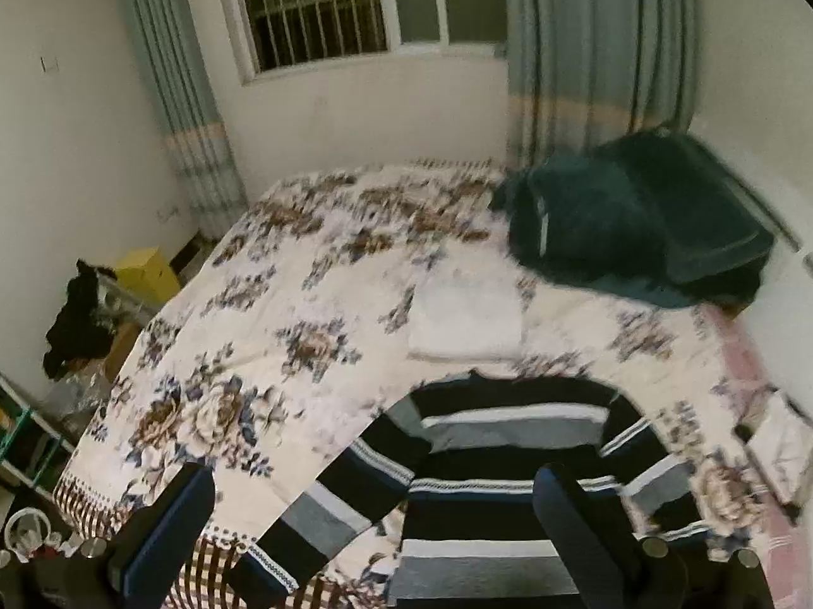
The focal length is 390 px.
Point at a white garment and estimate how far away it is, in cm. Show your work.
Location: (462, 318)
Edges: (409, 313), (522, 318)
Apparent size = √((522 − 409)² + (318 − 313)²) = 113 px
True size ≈ 26.8 cm
Distance from the camera = focal length × true size ÷ apparent size = 390 × 26.8 ÷ 113 = 92.5 cm
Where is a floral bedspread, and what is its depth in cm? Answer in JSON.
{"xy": [268, 363], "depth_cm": 87.8}
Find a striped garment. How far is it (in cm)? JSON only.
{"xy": [482, 591], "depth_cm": 51.8}
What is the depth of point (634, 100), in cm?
120.5
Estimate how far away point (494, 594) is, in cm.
51.2
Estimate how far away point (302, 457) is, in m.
0.713
